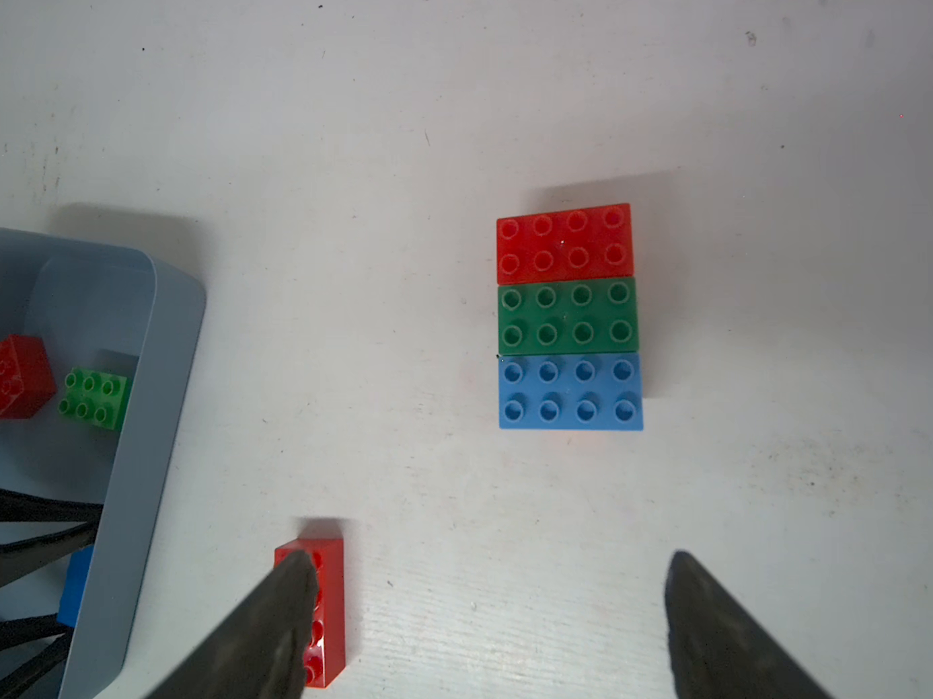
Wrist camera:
Operator: Roughly how long would you say the green brick near column 554, row 317 is? Roughly is fine. Answer in a sentence.
Robot: The span of the green brick near column 554, row 317 along its longest direction is 6 cm.
Operator: From end to end, how long is the blue lego brick near column 577, row 393? Roughly is fine. Answer in a sentence.
Robot: Physically, the blue lego brick near column 577, row 393 is about 6 cm in length.
